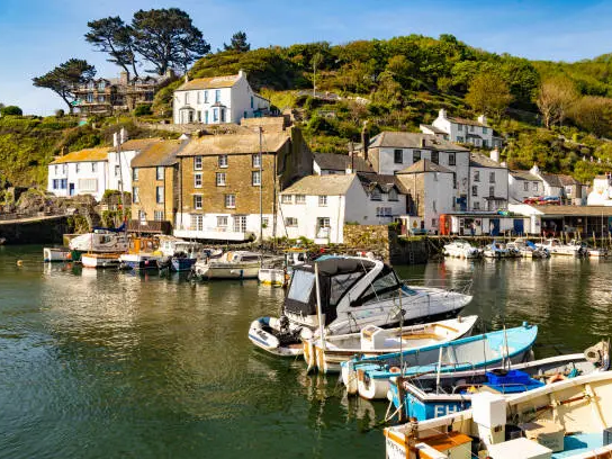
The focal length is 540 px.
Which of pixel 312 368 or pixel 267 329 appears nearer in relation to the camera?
pixel 312 368

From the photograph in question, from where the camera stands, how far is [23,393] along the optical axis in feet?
57.9

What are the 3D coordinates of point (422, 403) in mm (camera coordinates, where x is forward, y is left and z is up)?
(13583, -2965, -4422)

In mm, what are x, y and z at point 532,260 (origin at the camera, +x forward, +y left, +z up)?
(56896, -24242, -3305)

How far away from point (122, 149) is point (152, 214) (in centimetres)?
1766

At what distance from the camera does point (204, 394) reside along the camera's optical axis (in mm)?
17364

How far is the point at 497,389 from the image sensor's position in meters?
14.6

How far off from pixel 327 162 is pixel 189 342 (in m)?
42.0

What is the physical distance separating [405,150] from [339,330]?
49386 mm

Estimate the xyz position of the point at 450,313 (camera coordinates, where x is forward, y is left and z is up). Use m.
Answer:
(24.08, -6.53, -3.78)

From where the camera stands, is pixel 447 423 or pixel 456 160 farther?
pixel 456 160

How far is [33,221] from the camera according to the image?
73.7 meters

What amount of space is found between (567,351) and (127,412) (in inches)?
670

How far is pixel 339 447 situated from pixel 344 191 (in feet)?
126

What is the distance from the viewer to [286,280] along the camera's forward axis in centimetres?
3821

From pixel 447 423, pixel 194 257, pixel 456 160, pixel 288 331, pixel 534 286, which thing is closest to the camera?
pixel 447 423

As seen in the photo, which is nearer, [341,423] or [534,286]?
[341,423]

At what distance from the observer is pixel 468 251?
56.3m

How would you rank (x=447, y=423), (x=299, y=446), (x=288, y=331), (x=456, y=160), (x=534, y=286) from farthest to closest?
(x=456, y=160) > (x=534, y=286) > (x=288, y=331) > (x=299, y=446) > (x=447, y=423)

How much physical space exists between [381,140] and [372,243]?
2077cm

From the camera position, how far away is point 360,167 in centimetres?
6382

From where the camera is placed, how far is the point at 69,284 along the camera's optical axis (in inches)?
1569

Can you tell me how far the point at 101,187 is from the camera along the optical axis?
7832 centimetres
